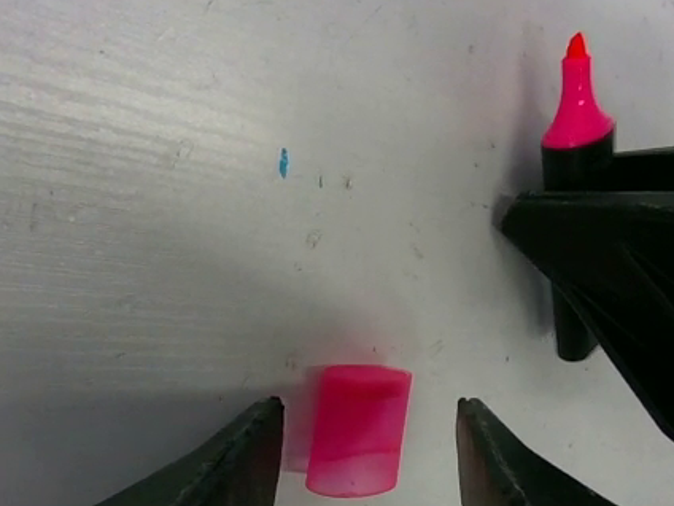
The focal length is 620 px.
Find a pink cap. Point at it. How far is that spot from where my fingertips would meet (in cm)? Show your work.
Where the fingertips would meet: at (376, 408), depth ≈ 14.8 cm
Pink cap: at (358, 430), depth ≈ 15.4 cm
Forward = object depth − fingertip depth = 15.4 − 14.8 = 0.6 cm
Right of the fingertips ≈ -0.5 cm
Down from the fingertips ≈ 0.6 cm
Straight-line distance = √(forward² + right² + down²) = √(0.6² + (-0.5)² + 0.6²) = 1.0 cm
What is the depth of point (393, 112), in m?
0.16
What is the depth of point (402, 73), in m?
0.16
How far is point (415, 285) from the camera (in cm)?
17.4
